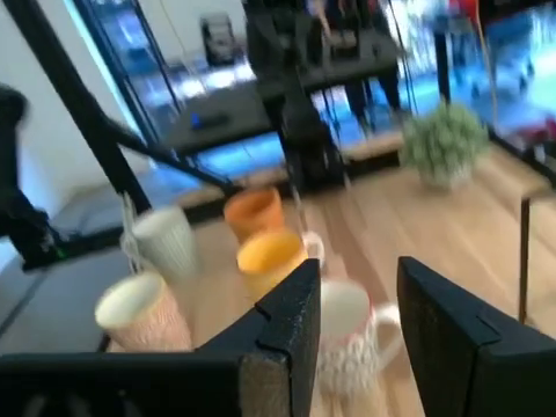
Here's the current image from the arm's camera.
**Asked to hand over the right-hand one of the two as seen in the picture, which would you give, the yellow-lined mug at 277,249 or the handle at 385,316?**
The handle.

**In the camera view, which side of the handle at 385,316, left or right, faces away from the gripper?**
Right.

